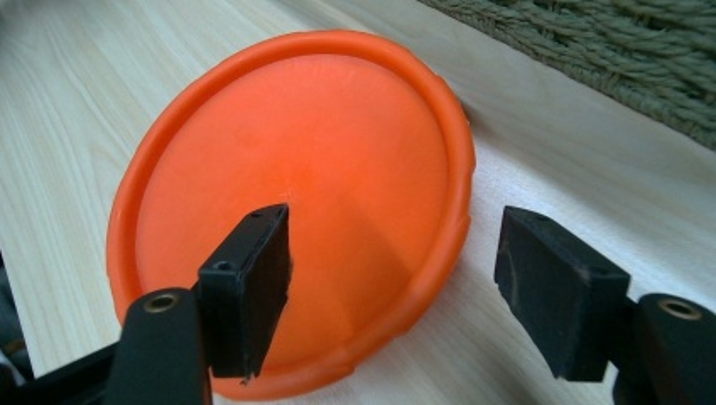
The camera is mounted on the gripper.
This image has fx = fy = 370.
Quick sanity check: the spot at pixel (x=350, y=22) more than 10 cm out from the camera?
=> Yes.
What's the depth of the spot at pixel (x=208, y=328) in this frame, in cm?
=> 6.8 cm.
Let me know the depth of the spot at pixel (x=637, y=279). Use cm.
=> 11.2 cm.
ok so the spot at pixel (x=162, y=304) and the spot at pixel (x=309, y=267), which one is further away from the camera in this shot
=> The spot at pixel (x=309, y=267).
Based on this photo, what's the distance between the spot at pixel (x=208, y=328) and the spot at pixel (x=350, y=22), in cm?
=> 17.2 cm.
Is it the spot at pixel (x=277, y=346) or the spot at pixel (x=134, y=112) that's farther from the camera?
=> The spot at pixel (x=134, y=112).
